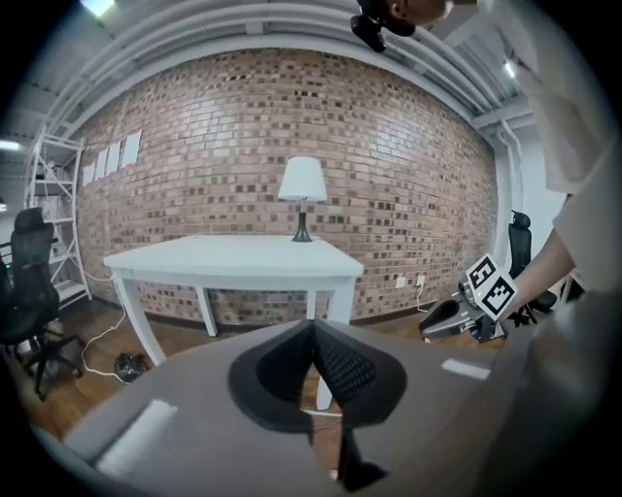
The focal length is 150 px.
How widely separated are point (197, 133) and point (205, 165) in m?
0.26

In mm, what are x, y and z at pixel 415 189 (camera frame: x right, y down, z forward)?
(834, -454, 976)

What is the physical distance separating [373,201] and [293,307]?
0.92 meters

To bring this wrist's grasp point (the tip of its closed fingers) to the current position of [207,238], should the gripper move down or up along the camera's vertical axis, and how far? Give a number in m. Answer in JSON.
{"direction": "up", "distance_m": 0.100}

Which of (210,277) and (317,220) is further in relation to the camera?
(317,220)

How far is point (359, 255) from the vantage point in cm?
99.2

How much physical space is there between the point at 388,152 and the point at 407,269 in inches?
36.60

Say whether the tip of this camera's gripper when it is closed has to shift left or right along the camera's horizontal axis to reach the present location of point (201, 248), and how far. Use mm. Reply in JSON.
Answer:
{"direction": "left", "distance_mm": 398}

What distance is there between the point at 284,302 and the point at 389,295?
843 mm

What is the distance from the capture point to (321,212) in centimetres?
90.1

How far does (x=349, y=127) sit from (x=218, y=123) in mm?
873

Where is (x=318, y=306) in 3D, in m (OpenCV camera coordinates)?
(0.059, 0.430, 1.016)

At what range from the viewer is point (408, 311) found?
1.17 metres

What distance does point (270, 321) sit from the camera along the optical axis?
0.98 meters

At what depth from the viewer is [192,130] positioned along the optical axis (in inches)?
26.22

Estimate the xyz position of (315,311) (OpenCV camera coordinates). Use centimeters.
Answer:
(3.9, 46.9, 101.9)

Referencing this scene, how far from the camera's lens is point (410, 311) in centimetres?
117.2

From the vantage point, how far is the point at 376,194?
0.93m

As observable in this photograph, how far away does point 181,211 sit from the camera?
0.76 metres

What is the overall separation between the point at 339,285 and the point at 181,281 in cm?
39.7

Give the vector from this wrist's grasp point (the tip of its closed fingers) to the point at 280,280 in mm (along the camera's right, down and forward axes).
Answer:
(-76, 22, 217)

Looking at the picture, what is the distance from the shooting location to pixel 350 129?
0.83 meters

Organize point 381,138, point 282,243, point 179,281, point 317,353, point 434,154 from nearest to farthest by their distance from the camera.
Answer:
point 317,353 → point 179,281 → point 282,243 → point 381,138 → point 434,154

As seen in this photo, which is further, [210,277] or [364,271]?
[364,271]

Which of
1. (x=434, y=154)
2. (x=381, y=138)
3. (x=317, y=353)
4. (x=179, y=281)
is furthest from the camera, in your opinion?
(x=434, y=154)

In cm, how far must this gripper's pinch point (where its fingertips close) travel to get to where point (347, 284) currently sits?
26.4

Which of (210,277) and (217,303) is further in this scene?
(217,303)
